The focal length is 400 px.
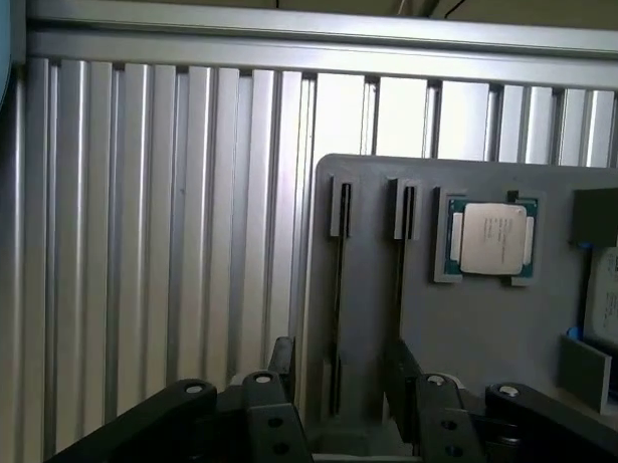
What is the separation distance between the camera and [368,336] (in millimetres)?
249

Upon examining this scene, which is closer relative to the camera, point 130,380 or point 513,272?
point 513,272

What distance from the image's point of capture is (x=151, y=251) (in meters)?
0.254

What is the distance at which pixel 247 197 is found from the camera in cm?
25.4

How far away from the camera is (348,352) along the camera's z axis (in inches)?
9.83

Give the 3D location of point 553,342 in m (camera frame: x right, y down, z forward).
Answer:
(0.156, 0.071, 0.250)

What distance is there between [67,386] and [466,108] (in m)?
0.316

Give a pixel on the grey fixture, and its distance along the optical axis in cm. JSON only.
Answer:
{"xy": [368, 322], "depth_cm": 24.9}

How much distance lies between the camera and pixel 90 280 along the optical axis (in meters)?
0.254

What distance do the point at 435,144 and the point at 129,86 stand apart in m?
0.198

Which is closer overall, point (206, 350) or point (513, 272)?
point (513, 272)

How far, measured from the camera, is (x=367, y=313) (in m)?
0.249

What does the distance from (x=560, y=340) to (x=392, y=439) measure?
0.125 m

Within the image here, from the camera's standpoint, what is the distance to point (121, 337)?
25.5cm

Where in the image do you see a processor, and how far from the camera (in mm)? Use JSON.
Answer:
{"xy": [488, 238], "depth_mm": 233}

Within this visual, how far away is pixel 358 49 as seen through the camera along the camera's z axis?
25.3 centimetres

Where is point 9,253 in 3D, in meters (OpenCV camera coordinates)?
(-0.194, 0.014, 0.253)

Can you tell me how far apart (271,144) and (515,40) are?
0.548ft
